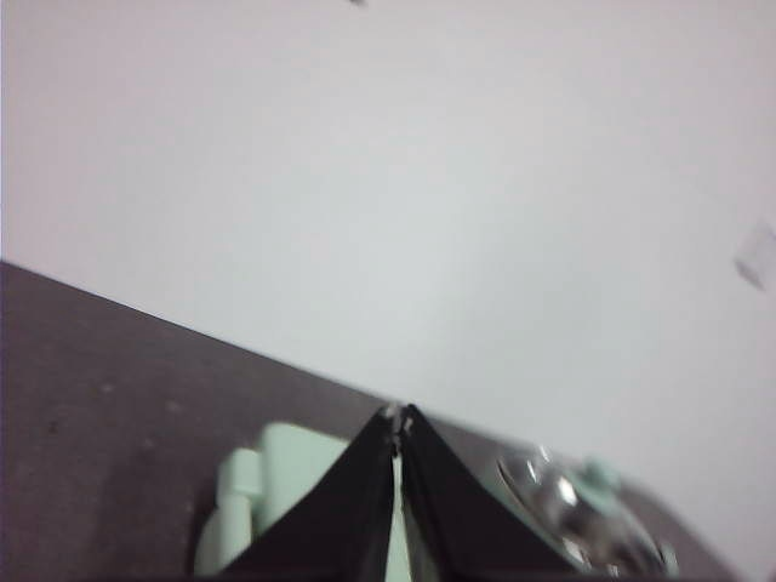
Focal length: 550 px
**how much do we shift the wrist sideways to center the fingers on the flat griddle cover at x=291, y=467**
3.1in left.

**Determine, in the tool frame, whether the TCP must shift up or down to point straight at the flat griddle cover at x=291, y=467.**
Down.

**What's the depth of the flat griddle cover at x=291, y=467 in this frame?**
Roughly 16.0in.

